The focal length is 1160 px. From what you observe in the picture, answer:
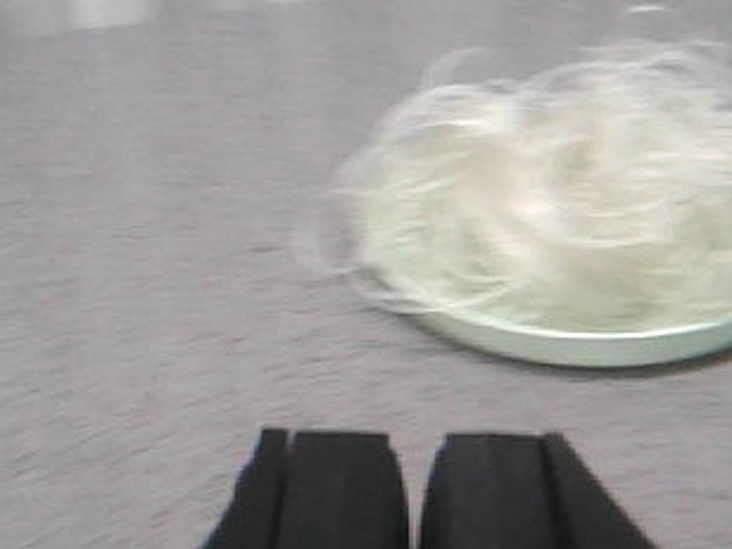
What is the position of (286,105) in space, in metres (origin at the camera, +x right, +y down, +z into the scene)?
(-0.044, -0.093, 0.645)

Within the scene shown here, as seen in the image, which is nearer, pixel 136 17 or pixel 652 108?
pixel 652 108

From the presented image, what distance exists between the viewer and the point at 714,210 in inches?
16.00

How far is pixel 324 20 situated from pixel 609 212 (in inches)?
16.26

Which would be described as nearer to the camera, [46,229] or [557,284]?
[557,284]

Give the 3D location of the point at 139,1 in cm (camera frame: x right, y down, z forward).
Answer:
(-15.2, -18.4, 78.9)

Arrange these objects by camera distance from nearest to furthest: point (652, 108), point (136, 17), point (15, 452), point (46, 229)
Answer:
point (15, 452)
point (652, 108)
point (46, 229)
point (136, 17)

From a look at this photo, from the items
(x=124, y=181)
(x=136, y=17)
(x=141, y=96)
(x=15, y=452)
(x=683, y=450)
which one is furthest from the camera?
(x=136, y=17)

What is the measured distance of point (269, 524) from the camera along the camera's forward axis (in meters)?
0.10

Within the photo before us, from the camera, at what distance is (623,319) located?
399 mm

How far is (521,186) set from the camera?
40.6 centimetres

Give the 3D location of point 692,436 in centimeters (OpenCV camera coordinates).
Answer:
(10.5, 5.2, 37.3)

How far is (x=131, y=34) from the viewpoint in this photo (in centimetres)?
76.8

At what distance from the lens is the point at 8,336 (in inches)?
18.00

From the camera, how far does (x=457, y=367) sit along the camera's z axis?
41.6cm

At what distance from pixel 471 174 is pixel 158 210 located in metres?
0.18

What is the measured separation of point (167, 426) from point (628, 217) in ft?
0.57

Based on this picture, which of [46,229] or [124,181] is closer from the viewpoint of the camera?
[46,229]

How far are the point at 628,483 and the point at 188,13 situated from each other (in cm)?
56.4

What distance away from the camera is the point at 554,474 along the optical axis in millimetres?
106

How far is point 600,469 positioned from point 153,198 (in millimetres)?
276

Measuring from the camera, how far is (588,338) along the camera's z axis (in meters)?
0.39

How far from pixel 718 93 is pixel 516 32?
0.954 feet
